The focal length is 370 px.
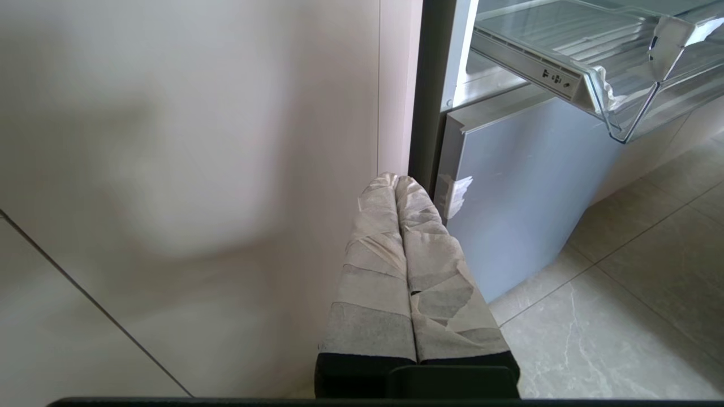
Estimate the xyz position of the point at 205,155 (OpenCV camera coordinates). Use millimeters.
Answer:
(-188, -61, 466)

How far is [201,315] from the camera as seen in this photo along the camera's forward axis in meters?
0.650

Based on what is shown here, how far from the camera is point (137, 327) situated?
59.0cm

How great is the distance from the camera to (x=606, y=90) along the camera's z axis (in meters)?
0.456

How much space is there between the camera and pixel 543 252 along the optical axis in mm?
1150

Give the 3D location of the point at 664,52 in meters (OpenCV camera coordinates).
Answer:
(0.312, -0.154, 0.377)

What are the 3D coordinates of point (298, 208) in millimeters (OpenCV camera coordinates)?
(-96, 6, 605)

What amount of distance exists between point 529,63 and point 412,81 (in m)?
0.164

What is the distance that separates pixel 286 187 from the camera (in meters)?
0.564

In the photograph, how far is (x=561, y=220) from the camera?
1049 mm

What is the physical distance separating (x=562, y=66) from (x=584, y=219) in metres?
1.173

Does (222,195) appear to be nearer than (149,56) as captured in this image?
No

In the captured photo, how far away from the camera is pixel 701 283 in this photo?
125.3 cm

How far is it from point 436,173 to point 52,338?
2.107 ft

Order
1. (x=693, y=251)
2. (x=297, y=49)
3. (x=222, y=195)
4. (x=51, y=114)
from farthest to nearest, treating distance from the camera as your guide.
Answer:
(x=693, y=251) → (x=222, y=195) → (x=297, y=49) → (x=51, y=114)

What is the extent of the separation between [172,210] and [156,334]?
0.267 m

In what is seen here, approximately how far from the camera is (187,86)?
403 millimetres

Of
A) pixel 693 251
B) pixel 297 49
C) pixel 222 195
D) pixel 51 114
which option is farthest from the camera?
pixel 693 251

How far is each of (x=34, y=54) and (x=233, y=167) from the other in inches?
8.63

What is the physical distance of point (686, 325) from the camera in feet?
3.811

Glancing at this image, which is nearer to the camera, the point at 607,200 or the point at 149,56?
the point at 149,56

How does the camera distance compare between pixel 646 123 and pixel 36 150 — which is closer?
pixel 36 150

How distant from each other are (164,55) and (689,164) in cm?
206.7
